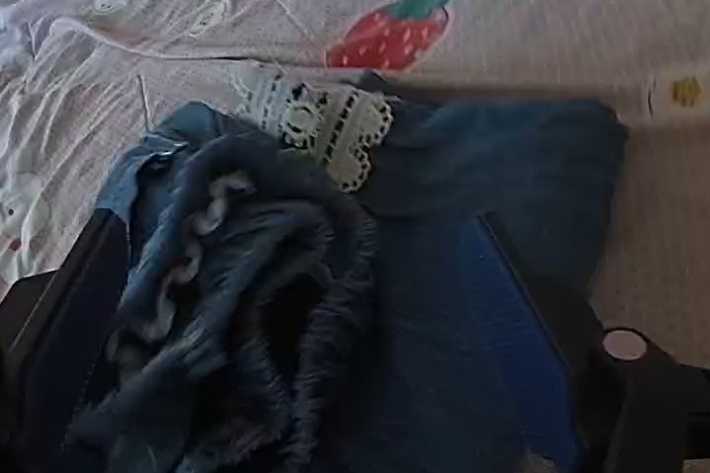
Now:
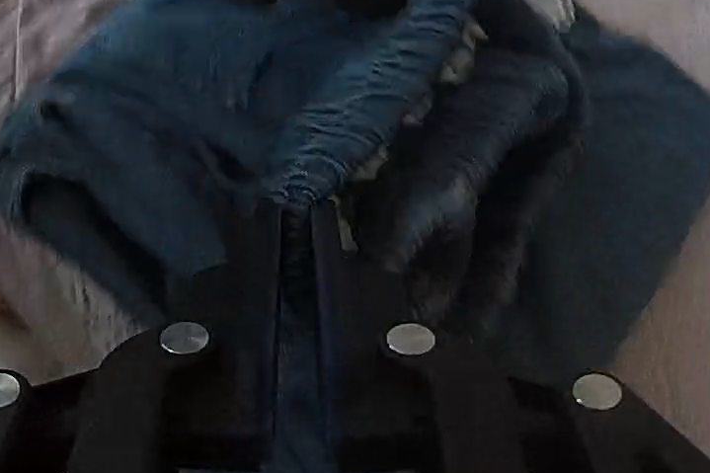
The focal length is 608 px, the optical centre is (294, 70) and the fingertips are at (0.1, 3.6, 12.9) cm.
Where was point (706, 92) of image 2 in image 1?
[562, 108]
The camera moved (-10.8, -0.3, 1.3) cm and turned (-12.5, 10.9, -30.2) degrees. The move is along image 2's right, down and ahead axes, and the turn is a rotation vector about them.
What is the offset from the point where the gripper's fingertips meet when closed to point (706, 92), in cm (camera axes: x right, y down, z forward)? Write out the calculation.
In image 1: (562, 108)
Lens distortion: too large to triangulate
Depth ≈ 18.8 cm
Right of the camera ≈ 15.3 cm
Down from the camera ≈ 0.8 cm
Offset = (right, down, depth) - fingertips = (15.3, 0.8, 18.8) - (0.1, 3.6, 12.9) = (15.2, -2.8, 5.9) cm
If I closed now, would that point be between the fingertips? no
